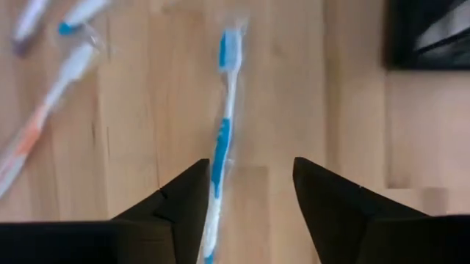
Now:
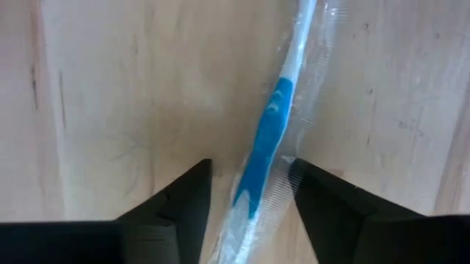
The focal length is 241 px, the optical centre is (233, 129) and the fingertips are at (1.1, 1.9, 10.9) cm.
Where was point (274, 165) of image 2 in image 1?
[226, 165]
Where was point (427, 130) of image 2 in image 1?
[303, 133]
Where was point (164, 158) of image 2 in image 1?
[164, 169]
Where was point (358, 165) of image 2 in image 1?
[275, 160]
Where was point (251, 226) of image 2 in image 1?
[217, 202]
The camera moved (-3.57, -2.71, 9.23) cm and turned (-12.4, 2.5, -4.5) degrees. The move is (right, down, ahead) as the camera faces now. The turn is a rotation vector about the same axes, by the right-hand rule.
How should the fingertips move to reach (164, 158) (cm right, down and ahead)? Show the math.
In image 1: (164, 169)
Lens distortion: small
With the camera's turn undone = (164, 169) rotated by (12.4, -2.5, 4.5) degrees = (152, 111)
Parallax in y = 111 - 158 = -47 px
Pixels from centre = 111 - 129 = -18 px
Depth = (focal length * move down - pixels from centre * move ahead) / parallax = (241 * (-2.71) - (-18) * 9.23) / (-47) = (-653.11 - (-166.14)) / (-47) = -486.97 / (-47) = 10.4 cm
Right of the camera = (x - centre x) * depth / focal length = (164 - 233) * 10.4 / 241 = -3.0 cm
Down from the camera = (y - centre y) * depth / focal length = (158 - 129) * 10.4 / 241 = 1.3 cm
From the fingertips = (right, down, depth) - fingertips = (-3.0, 1.3, 10.4) - (1.1, 1.9, 10.9) = (-4.1, -0.6, -0.5) cm
Between the fingers? maybe
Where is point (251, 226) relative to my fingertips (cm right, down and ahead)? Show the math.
In image 1: (217, 202)
Lens distortion: small
With the camera's turn undone = (217, 202) rotated by (12.4, -2.5, 4.5) degrees = (204, 146)
Parallax in y = 146 - 226 = -80 px
Pixels from centre = 146 - 129 = 17 px
Depth = (focal length * move down - pixels from centre * move ahead) / parallax = (241 * (-2.71) - 17 * 9.23) / (-80) = (-653.11 - 156.91) / (-80) = -810.02 / (-80) = 10.1 cm
Right of the camera = (x - centre x) * depth / focal length = (251 - 233) * 10.1 / 241 = 0.8 cm
Down from the camera = (y - centre y) * depth / focal length = (226 - 129) * 10.1 / 241 = 4.1 cm
From the fingertips = (right, down, depth) - fingertips = (0.8, 4.1, 10.1) - (1.1, 1.9, 10.9) = (-0.3, 2.2, -0.8) cm
Between the fingers? no
